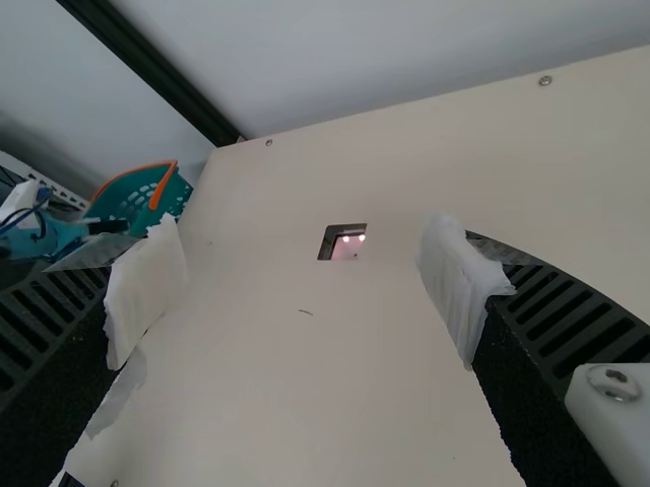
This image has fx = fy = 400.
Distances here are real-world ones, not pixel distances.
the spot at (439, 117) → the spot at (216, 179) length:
43 centimetres
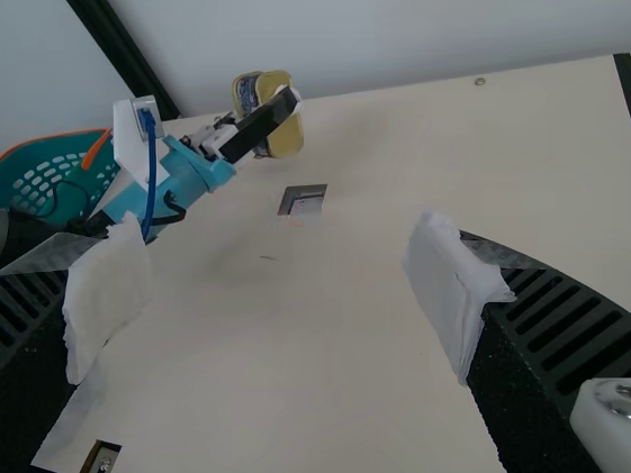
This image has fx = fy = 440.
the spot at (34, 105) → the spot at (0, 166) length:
20 centimetres
